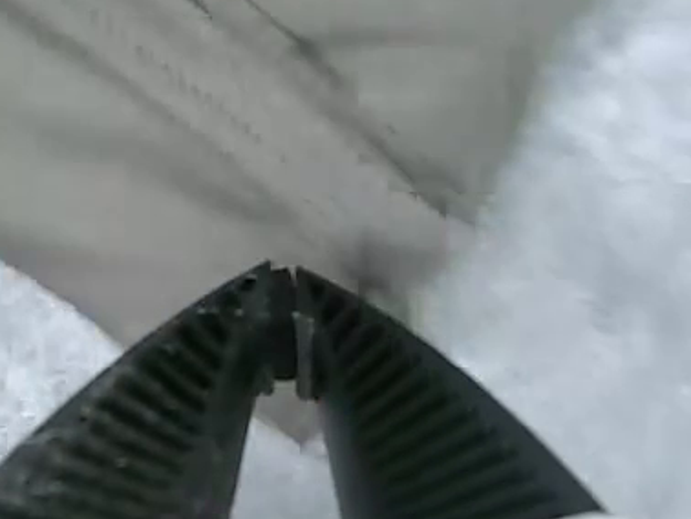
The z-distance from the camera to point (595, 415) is 20 centimetres.
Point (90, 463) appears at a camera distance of 9 centimetres.
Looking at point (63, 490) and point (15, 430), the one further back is point (15, 430).
